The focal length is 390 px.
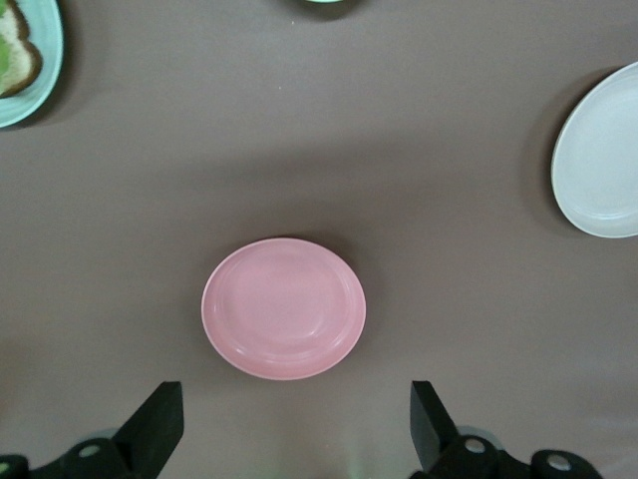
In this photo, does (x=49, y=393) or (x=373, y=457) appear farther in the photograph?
(x=373, y=457)

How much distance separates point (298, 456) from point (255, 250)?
1.141 feet

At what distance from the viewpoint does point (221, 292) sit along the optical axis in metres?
0.473

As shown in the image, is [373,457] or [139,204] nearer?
[139,204]

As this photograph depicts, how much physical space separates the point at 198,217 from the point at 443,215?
285 mm

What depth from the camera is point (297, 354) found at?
20.18 inches

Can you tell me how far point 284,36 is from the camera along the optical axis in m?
0.378

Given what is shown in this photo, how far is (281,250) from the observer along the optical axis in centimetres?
45.9

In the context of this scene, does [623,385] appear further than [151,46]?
Yes

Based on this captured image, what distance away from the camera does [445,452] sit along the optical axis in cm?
10.5

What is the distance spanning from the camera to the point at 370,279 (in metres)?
0.485

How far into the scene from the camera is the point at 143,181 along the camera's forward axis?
1.382ft

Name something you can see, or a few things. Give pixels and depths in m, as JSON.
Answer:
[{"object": "pink plate", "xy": [283, 307], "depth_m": 0.490}, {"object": "beige plate", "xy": [602, 154], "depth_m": 0.436}]

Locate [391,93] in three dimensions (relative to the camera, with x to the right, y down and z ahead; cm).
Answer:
(7.3, -15.8, 40.4)

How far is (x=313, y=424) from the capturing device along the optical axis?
1.866 ft

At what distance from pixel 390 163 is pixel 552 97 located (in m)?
0.188

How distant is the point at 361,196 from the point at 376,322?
174mm

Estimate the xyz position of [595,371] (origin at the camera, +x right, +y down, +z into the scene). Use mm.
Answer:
(404, 189, 566)
